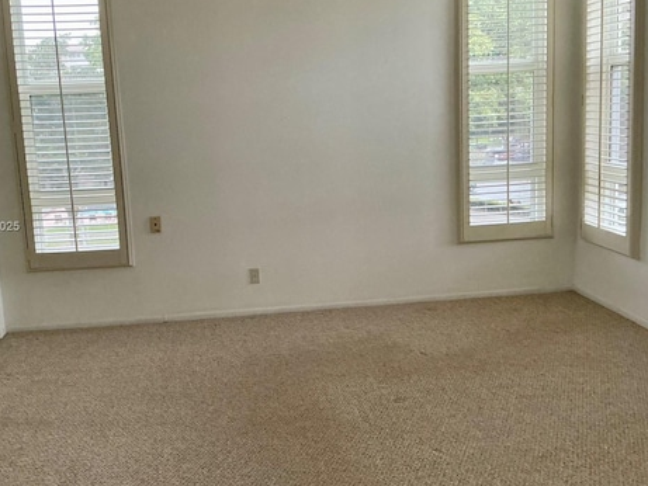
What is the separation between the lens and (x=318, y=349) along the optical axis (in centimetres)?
429

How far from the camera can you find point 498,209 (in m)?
5.14

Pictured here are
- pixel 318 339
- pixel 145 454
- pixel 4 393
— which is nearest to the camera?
pixel 145 454

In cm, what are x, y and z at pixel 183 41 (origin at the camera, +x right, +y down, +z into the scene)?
(-95, -136, 461)

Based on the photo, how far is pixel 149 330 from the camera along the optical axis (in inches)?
187

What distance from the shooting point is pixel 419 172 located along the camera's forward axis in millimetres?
5034

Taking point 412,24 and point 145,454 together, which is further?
point 412,24

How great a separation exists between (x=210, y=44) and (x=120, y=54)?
60 centimetres

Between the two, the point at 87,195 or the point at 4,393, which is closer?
the point at 4,393

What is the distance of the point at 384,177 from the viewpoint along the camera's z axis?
5.00m

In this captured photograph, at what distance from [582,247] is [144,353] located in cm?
323

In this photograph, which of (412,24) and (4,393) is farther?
(412,24)

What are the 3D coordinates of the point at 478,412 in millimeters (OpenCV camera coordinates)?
(737, 809, 3375)

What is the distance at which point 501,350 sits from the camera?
4182 mm

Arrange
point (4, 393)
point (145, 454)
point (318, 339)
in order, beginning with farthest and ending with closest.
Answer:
point (318, 339) → point (4, 393) → point (145, 454)

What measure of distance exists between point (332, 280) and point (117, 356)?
1632 mm

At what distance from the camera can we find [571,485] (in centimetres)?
273

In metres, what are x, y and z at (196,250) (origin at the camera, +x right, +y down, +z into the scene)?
(-0.91, 0.05, 4.88)

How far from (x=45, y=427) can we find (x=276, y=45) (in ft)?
9.31

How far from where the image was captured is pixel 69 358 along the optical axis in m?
4.26

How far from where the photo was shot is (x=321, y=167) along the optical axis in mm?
4912

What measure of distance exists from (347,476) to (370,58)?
3.02 metres

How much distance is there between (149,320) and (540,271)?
293cm
